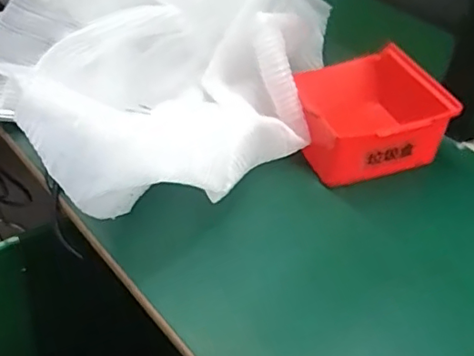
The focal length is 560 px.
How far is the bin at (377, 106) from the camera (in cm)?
53.9
